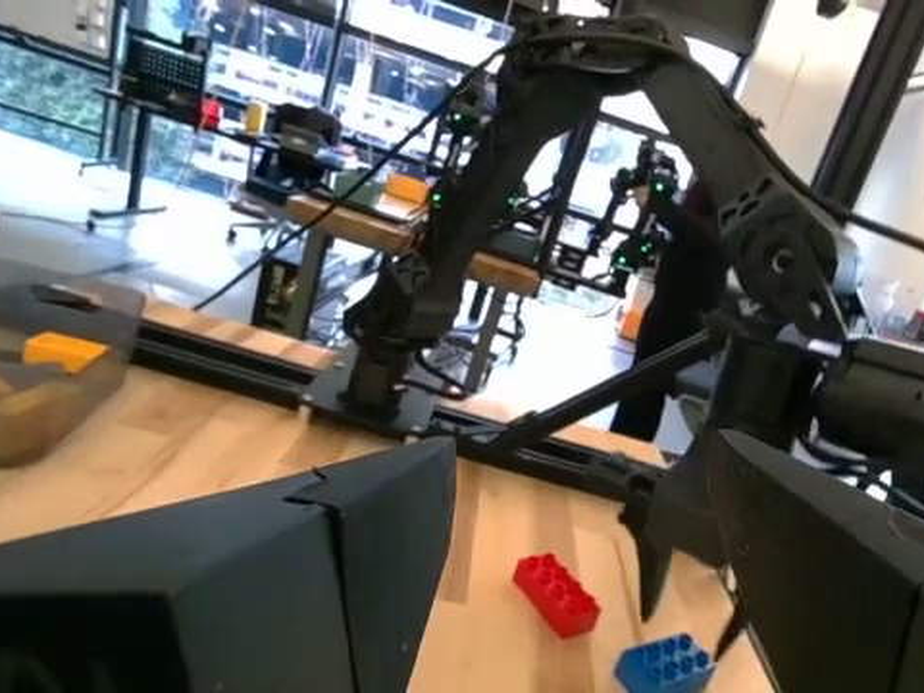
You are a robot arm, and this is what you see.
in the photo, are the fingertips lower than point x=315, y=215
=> yes
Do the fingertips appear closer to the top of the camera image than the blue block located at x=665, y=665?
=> yes
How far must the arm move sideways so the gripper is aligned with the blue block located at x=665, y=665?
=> 0.078 metres to the right
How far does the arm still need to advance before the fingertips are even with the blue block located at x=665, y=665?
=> 0.205 metres
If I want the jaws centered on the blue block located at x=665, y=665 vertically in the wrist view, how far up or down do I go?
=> 0.265 metres down
